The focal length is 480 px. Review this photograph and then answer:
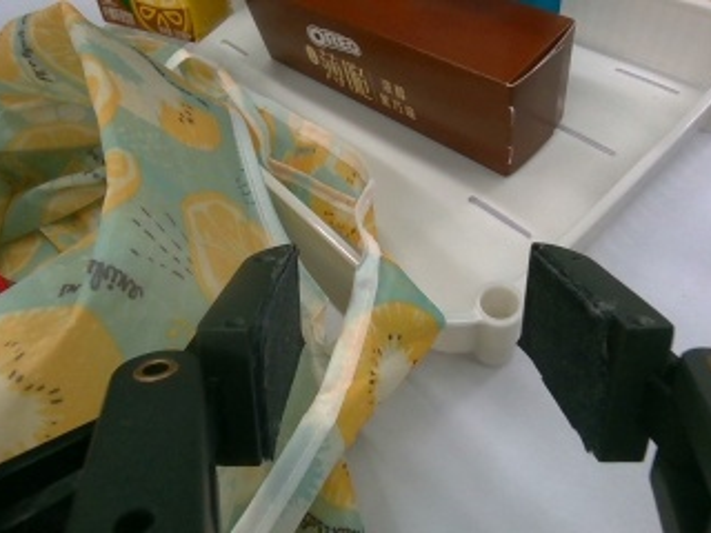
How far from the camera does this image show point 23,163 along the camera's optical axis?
0.841 ft

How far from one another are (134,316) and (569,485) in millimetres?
140

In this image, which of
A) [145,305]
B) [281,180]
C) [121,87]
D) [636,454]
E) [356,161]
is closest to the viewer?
[636,454]

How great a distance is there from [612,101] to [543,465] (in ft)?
0.608

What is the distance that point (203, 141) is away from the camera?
0.478 feet

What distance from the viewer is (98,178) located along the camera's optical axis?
0.849 ft

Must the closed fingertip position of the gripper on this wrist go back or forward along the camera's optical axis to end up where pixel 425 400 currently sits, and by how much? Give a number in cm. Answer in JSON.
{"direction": "forward", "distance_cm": 6.7}

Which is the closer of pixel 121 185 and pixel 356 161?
pixel 121 185

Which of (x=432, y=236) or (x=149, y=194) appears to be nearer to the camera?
(x=149, y=194)

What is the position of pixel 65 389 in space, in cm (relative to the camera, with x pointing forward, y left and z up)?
(9.2, 5.3, -2.3)

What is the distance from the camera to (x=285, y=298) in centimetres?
9.3

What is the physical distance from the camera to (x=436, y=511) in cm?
15.8

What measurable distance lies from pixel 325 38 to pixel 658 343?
0.231 metres

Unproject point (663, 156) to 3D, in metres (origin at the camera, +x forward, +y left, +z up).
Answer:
(0.175, -0.117, 0.042)

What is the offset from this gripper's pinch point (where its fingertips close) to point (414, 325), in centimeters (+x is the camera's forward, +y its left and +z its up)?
(3.3, -0.2, -0.9)

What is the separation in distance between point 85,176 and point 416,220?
0.572 feet

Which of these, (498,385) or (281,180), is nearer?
(498,385)

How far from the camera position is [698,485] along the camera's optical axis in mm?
61

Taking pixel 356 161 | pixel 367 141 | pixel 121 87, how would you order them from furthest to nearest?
pixel 367 141, pixel 356 161, pixel 121 87

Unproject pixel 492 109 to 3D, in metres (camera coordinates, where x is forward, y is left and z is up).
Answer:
(0.199, -0.058, 0.066)

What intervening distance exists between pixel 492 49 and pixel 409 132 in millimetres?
68

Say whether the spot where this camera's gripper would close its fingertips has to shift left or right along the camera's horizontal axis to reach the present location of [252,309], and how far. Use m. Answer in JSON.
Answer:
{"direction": "left", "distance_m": 0.032}

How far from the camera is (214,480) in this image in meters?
0.057

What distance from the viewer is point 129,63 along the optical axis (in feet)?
0.460

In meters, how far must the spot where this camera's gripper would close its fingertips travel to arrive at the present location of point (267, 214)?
0.069

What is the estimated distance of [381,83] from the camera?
243 millimetres

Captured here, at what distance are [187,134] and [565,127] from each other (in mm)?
183
